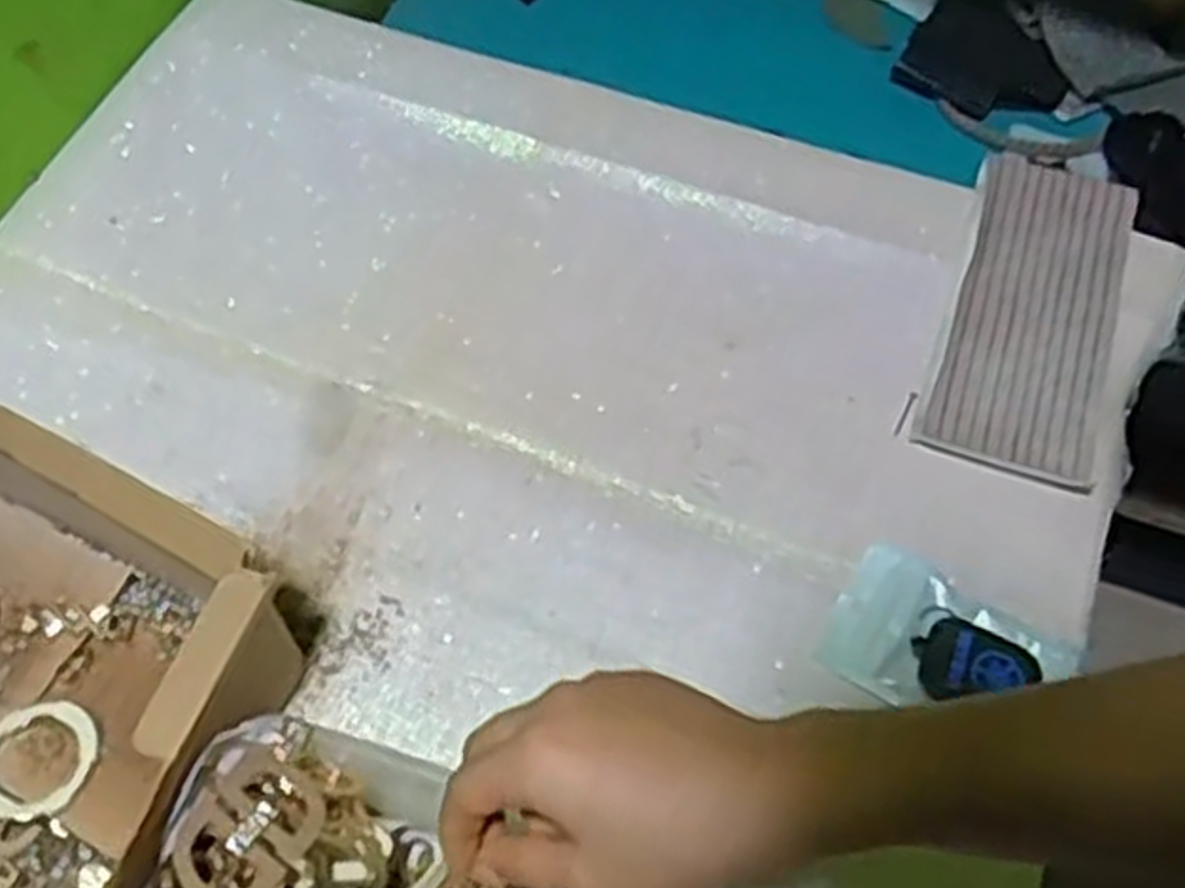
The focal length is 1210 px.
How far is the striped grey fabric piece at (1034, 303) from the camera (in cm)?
62.0
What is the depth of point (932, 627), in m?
0.531
